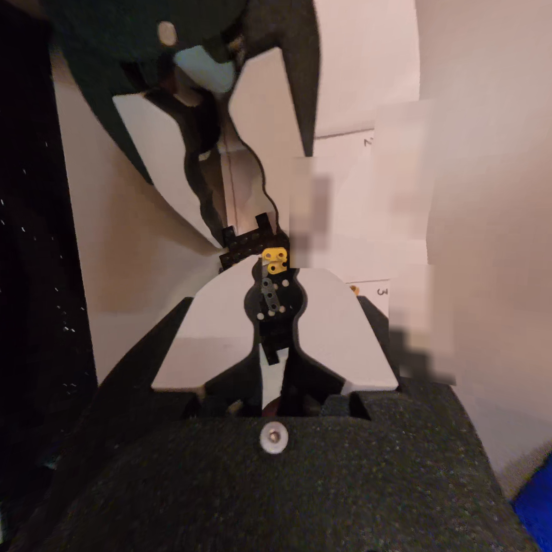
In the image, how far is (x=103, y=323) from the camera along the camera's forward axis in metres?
0.194

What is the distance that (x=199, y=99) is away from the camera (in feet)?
0.414

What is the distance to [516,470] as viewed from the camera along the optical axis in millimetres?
146

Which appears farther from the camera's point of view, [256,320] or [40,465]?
[40,465]

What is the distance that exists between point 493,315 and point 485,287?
0.059 ft

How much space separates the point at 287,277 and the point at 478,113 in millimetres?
151

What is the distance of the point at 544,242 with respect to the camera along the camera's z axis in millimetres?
138

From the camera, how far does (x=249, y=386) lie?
76mm

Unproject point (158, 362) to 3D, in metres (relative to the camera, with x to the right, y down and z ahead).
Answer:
(-0.034, 0.025, 0.070)

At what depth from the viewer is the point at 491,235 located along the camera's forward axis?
0.143m

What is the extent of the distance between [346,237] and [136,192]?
0.528 ft

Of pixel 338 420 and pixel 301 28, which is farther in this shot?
pixel 301 28

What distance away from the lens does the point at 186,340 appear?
77 millimetres

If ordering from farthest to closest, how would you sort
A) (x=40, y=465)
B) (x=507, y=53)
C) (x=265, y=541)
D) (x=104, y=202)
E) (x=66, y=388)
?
1. (x=40, y=465)
2. (x=66, y=388)
3. (x=104, y=202)
4. (x=507, y=53)
5. (x=265, y=541)

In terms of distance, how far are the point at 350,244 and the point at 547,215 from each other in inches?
4.42

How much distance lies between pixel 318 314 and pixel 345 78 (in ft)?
0.519

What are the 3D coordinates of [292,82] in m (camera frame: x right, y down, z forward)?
(0.006, -0.073, 0.089)

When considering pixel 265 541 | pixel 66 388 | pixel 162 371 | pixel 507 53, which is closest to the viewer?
pixel 265 541

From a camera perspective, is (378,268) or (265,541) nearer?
(265,541)

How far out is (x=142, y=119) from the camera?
10.6cm

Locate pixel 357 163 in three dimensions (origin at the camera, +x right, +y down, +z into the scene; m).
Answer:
(0.053, -0.073, 0.153)

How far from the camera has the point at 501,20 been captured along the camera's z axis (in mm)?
135

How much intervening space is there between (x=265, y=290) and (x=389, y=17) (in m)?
0.187
